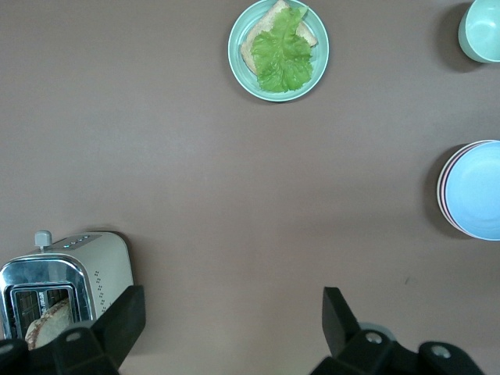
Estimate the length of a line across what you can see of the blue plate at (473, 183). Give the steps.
Physical size ≈ 18.0 cm
Edges: (472, 148), (472, 236)
Size in pixels = 236 - 148 = 88 px
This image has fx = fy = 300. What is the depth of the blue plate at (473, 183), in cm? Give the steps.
Distance = focal length × physical size / size in pixels = 300 × 18.0 / 88 = 61.4 cm
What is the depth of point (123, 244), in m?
0.64
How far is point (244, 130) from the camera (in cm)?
63.8
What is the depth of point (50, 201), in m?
0.66
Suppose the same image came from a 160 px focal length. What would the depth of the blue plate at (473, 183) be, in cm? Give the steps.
Distance = focal length × physical size / size in pixels = 160 × 18.0 / 88 = 32.7 cm
